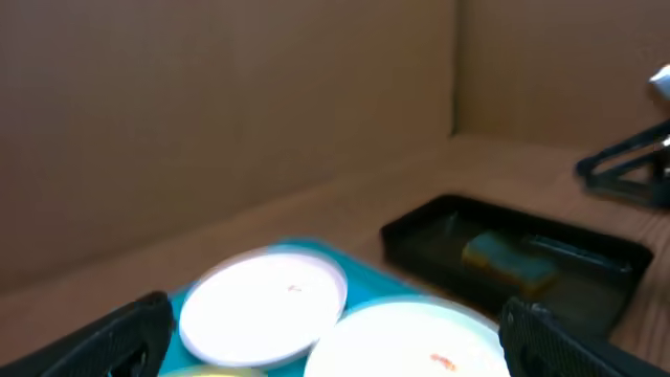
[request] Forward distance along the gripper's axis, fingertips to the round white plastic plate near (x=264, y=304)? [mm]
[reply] about 230 mm
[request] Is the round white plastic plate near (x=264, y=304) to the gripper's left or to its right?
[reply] left
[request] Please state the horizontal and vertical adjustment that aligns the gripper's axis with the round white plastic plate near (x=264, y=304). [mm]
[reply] left: 84 mm; down: 226 mm
